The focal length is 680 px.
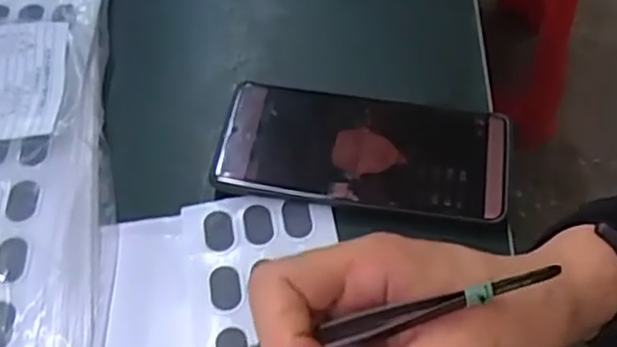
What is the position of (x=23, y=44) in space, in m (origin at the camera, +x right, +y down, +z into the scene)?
(-0.162, -0.073, 0.402)

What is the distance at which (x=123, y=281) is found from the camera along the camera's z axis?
35.8 cm

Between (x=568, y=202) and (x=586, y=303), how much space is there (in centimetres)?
99.8

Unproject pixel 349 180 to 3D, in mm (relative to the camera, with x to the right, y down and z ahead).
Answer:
(24, 4, 371)

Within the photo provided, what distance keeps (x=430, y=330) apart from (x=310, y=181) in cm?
16.2

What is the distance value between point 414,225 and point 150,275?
5.61 inches

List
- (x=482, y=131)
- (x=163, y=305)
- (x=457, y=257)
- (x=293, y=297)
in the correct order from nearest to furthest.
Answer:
(x=293, y=297) → (x=457, y=257) → (x=163, y=305) → (x=482, y=131)

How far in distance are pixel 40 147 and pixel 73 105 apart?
0.099 ft

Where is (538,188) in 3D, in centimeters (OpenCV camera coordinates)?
(41.6, 2.7, 118.7)

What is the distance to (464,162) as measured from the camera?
373 millimetres

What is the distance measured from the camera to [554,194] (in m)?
1.18

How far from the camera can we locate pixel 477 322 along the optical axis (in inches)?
8.75

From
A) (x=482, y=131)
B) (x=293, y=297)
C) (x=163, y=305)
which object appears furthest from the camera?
(x=482, y=131)

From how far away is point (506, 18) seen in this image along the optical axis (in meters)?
1.34

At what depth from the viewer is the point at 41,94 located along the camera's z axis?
0.39 meters

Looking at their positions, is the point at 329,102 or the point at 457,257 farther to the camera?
the point at 329,102

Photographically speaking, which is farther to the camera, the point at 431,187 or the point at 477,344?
the point at 431,187

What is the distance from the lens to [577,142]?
4.061ft

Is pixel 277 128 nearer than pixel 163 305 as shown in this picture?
No

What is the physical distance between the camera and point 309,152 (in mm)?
382

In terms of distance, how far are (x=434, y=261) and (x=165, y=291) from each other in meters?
0.17

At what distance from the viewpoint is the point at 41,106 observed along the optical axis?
0.38 meters
